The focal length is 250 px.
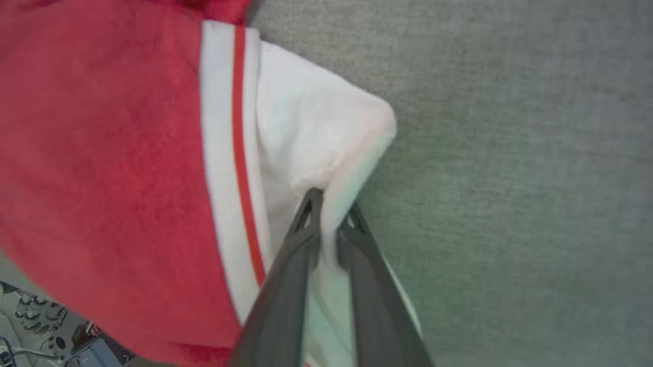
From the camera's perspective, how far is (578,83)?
0.075 metres

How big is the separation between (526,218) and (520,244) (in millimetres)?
10

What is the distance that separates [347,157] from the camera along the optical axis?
0.087 metres

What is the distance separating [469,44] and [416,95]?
0.022 m

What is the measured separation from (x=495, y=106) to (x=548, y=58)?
0.021 m

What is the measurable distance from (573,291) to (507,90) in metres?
0.083

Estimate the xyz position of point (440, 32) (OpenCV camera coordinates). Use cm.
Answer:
(3.6, -4.6, 7.6)

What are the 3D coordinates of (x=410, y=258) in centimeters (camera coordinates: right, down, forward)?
(3.4, 3.1, 9.7)

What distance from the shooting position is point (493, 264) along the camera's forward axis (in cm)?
9.3

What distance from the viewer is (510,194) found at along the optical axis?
0.086 m

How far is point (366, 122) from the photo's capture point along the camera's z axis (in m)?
0.084

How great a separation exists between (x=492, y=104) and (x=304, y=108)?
62 mm

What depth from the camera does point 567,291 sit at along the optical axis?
0.302 ft

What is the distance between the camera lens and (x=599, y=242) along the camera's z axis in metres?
0.085

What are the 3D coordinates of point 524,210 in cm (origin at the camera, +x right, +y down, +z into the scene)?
(7.1, 1.1, 8.6)

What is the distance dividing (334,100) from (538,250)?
0.306ft

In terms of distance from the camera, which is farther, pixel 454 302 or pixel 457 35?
pixel 454 302

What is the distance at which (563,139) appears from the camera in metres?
0.079

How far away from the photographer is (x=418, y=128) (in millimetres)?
84

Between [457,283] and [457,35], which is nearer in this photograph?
[457,35]
